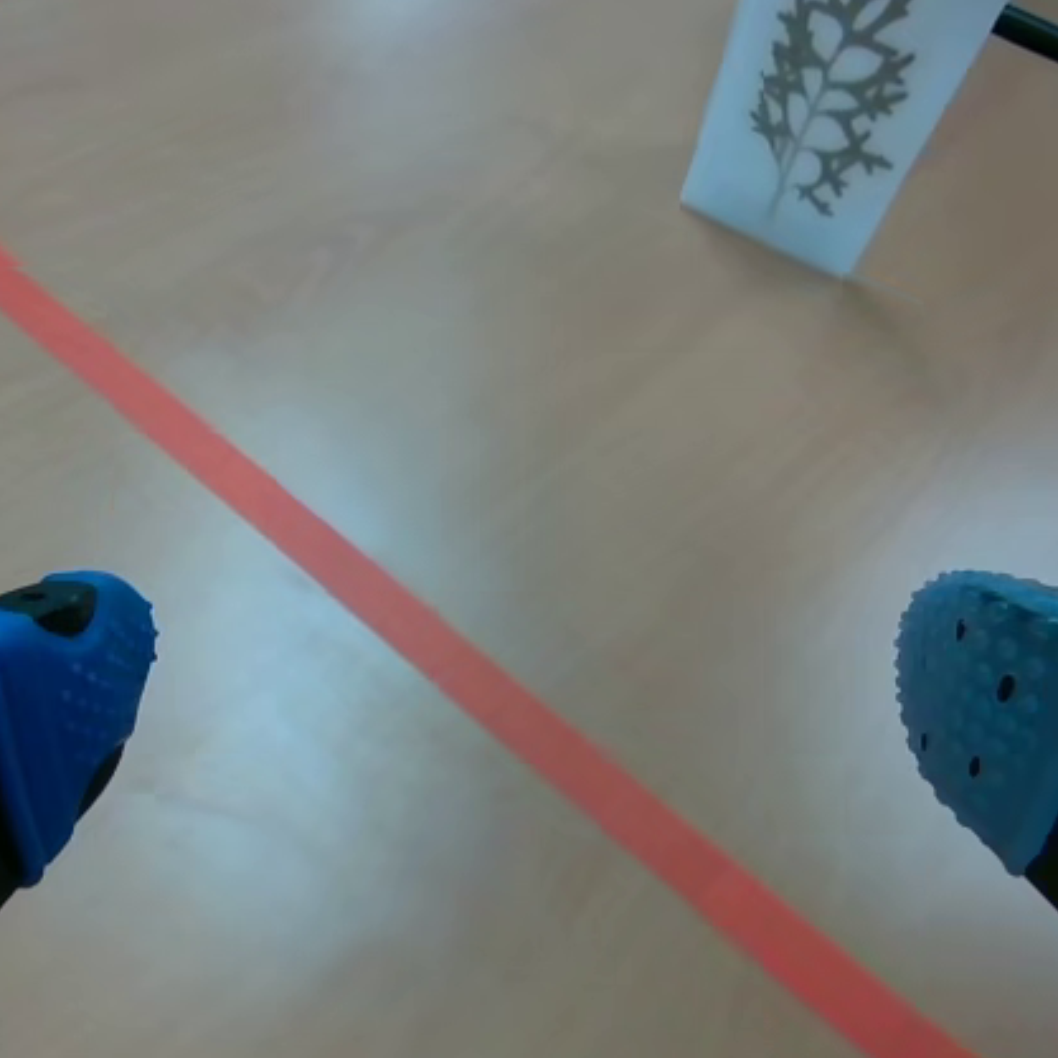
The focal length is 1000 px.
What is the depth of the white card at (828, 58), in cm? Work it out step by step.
True span: about 9.3 cm
Edges: (736, 12), (943, 115)
Span in the image = sqrt((943 - 736)^2 + (115 - 12)^2) = 231 px
Distance from the camera = focal length * true span / span in the image = 1000 * 9.3 / 231 = 40.3 cm
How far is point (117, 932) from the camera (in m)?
0.261
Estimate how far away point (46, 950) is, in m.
0.257
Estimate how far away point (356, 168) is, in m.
0.460
